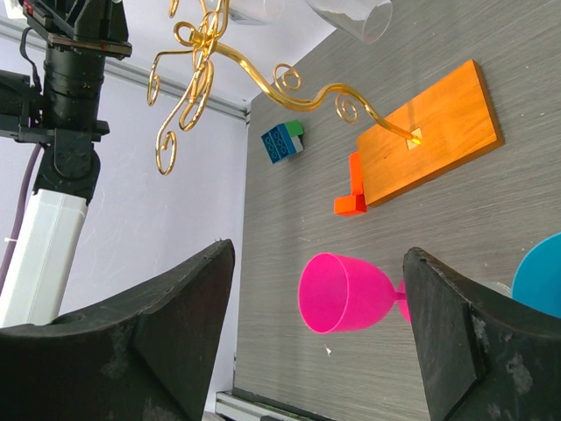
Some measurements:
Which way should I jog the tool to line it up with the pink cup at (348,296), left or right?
right
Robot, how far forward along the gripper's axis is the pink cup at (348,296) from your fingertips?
8.7cm ahead.
